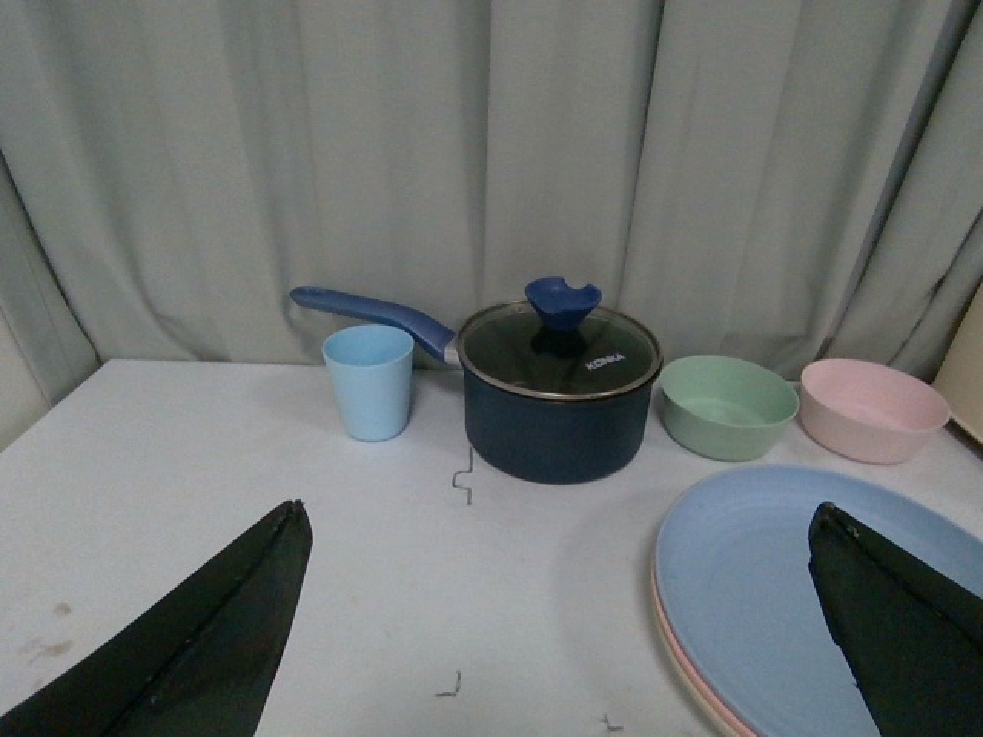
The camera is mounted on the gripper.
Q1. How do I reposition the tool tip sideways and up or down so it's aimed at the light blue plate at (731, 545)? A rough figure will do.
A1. 16cm right, then 25cm down

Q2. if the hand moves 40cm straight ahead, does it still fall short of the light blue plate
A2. no

